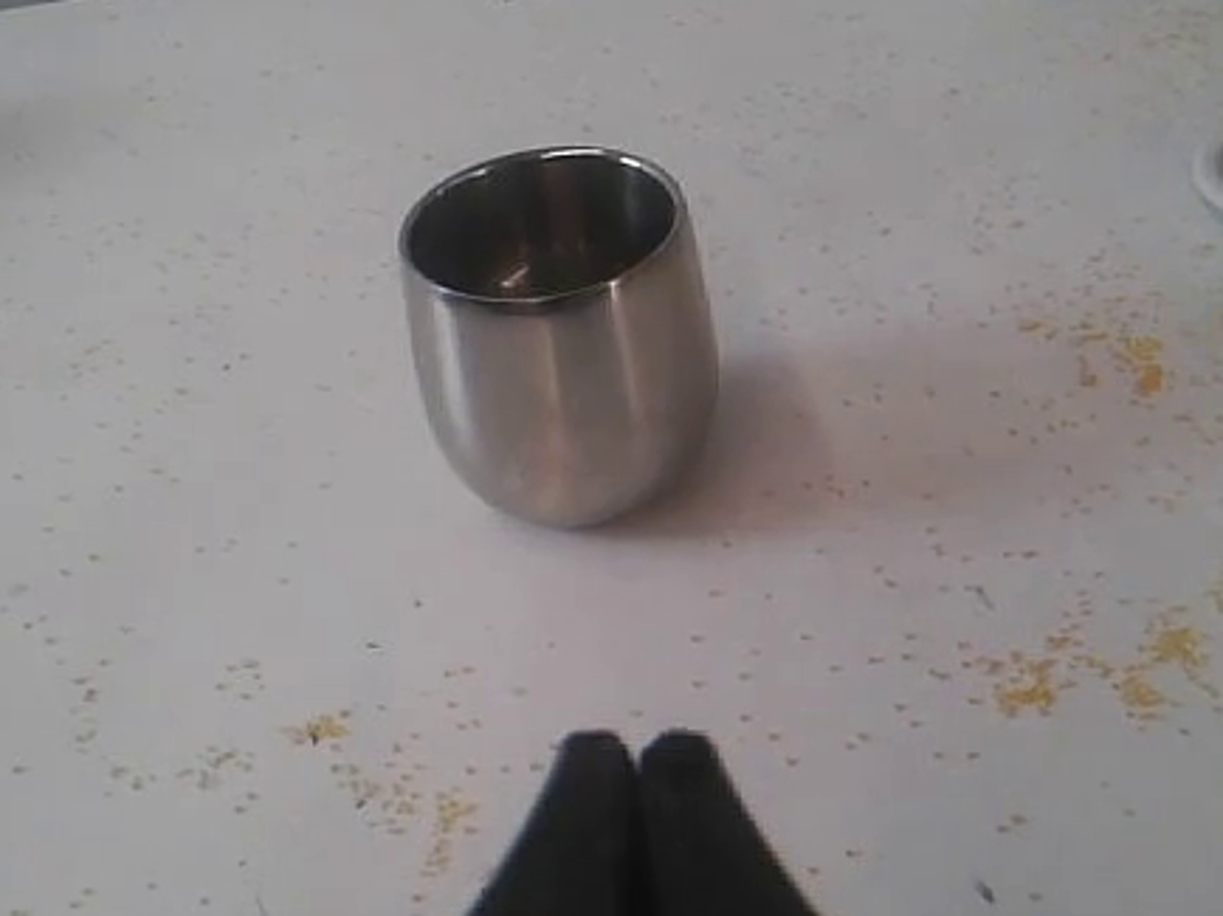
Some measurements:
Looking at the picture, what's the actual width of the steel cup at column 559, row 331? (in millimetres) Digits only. 72
